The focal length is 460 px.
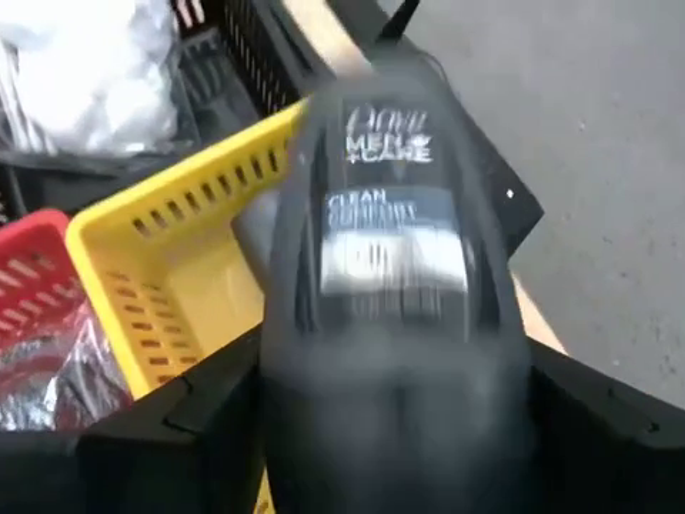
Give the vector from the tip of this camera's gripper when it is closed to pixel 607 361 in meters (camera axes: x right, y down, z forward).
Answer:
(0.599, 0.223, 0.952)

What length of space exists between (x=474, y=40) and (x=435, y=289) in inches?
56.29

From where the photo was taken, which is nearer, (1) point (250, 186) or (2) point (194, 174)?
(2) point (194, 174)

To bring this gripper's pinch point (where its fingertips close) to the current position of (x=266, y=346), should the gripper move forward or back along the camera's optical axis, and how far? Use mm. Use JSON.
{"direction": "back", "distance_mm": 30}

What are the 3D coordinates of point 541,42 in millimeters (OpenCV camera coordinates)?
(567, -611, 1315)

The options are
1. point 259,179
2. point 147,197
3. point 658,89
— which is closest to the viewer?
point 147,197

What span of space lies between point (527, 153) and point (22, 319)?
1227 millimetres

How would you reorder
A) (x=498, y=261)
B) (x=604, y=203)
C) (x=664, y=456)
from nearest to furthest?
(x=664, y=456) → (x=498, y=261) → (x=604, y=203)

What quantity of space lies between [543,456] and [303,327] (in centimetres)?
4.6

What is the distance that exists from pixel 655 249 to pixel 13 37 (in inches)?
51.94

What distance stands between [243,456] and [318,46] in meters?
0.227

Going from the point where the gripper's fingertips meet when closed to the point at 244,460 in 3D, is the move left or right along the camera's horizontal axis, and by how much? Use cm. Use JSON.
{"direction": "left", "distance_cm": 2.6}

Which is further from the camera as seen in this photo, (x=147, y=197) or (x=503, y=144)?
(x=503, y=144)

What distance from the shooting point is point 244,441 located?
0.253 feet

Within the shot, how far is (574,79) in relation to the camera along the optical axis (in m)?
1.282

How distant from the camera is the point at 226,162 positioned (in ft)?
0.568

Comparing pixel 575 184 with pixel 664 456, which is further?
pixel 575 184

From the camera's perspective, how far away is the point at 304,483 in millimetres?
70

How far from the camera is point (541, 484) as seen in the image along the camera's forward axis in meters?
0.077

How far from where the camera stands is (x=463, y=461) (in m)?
0.067

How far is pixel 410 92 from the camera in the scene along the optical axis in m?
0.086

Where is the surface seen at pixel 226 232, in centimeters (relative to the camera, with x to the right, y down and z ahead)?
(-5.2, -1.1, 20.7)

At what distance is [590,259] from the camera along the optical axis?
3.706 ft

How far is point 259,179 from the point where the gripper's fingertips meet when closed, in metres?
0.105

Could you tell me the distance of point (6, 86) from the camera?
0.195 metres

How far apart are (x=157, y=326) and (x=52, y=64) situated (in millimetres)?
120

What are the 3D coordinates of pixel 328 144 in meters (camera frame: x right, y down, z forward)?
(-0.002, -0.020, 0.083)
